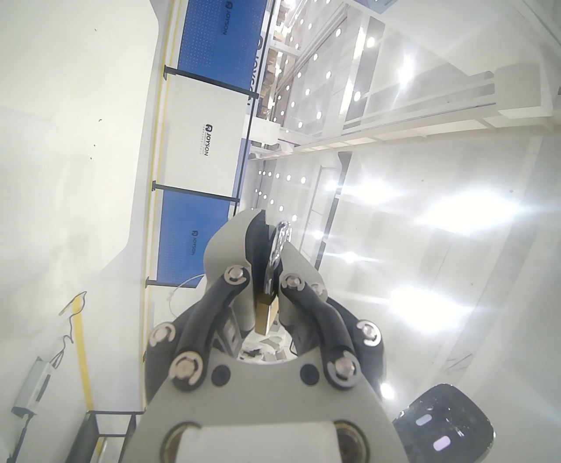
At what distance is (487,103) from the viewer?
9.429ft

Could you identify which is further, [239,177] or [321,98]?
[321,98]

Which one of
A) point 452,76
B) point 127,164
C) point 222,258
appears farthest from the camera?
point 452,76

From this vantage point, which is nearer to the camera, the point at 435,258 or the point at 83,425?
the point at 83,425

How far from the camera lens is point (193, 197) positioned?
114.40 inches

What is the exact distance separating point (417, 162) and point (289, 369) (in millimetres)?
5089

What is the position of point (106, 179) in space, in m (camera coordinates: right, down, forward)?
(-0.337, -0.106, 0.412)

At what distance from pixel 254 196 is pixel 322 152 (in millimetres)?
2609

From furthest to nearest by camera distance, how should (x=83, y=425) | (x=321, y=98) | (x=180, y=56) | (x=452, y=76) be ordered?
(x=321, y=98), (x=452, y=76), (x=180, y=56), (x=83, y=425)

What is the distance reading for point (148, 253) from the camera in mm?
2979

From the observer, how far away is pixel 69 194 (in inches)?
11.95

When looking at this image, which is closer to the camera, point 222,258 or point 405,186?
point 222,258

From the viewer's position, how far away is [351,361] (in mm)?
63

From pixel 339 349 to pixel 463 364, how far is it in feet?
18.217

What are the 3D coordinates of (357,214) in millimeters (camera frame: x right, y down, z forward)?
(2025, -405, 4943)

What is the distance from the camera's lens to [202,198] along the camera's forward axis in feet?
9.648

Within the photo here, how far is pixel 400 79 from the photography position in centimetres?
357.6

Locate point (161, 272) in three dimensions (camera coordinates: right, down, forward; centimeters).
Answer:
(-164.9, 61.5, 309.4)

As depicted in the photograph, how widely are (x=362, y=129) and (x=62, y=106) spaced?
201.50 inches

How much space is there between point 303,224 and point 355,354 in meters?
6.400

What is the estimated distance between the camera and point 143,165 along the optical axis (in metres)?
2.411

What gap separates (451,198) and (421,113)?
5.198ft

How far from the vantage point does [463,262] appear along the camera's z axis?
394.9 centimetres
